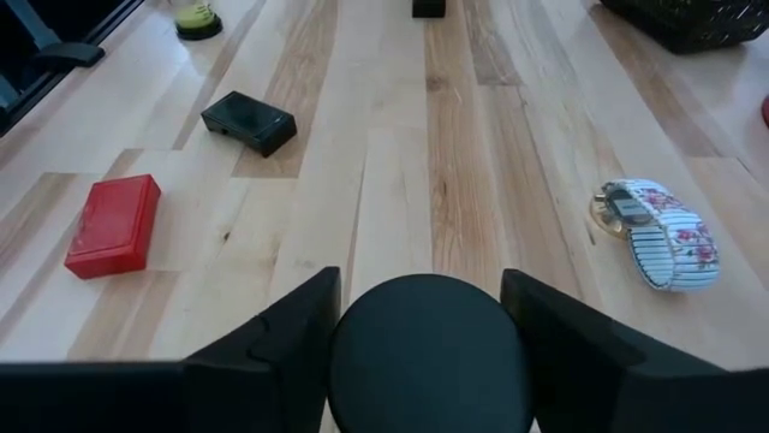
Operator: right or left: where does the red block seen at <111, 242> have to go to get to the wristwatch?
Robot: right
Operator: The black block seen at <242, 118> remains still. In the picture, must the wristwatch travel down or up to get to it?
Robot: up
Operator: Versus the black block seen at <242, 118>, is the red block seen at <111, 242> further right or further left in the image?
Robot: left
